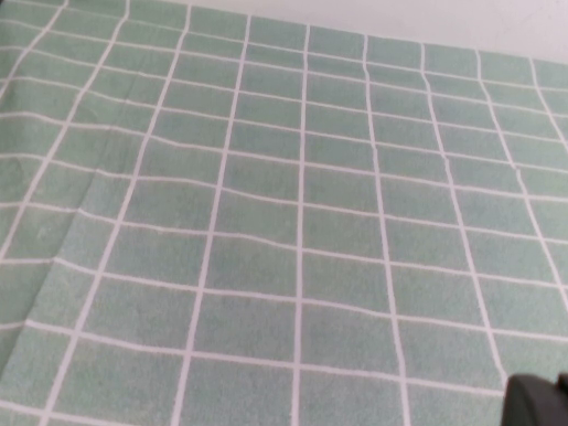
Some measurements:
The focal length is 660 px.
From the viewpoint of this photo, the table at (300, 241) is 40.1 centimetres away.
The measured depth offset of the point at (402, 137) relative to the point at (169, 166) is 8.0 centimetres.
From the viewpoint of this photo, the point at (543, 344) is 37.1 centimetres away.
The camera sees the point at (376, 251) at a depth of 40.6 centimetres.
